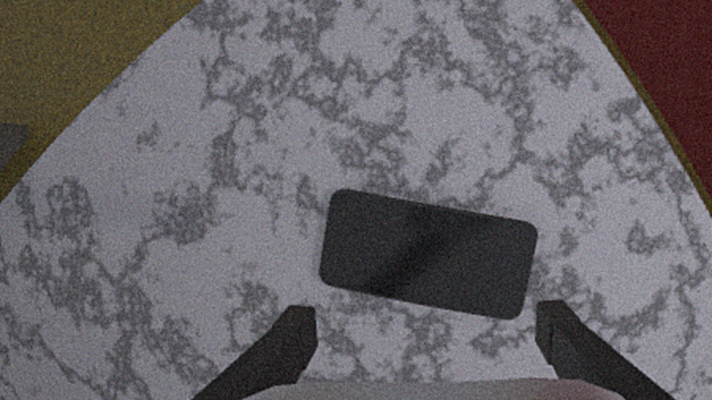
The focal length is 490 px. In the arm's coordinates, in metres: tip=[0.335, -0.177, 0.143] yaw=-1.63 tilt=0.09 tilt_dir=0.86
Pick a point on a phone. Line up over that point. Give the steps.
Phone: pixel (427, 253)
Spot straight below the gripper: (444, 244)
Error right in the image ≈ -0.011 m
Error up in the image ≈ -0.006 m
Image right, in the arm's axes = (cos(yaw), sin(yaw)) = (cos(-1.63), sin(-1.63)) = (-0.059, -0.998)
Image up, in the arm's axes = (-sin(yaw), cos(yaw)) = (0.998, -0.059)
Move = error right · image right + error up · image up = -0.011 · (-0.059, -0.998) + (-0.006) · (0.998, -0.059) = (-0.005, 0.011) m
New position = tip + move = (0.335, -0.177) + (-0.005, 0.011) = (0.330, -0.166) m
Distance to move = √((-0.005)² + 0.011²) = 0.012 m
Already lined up (within 0.02 m)? 0.012 < 0.02, so yes
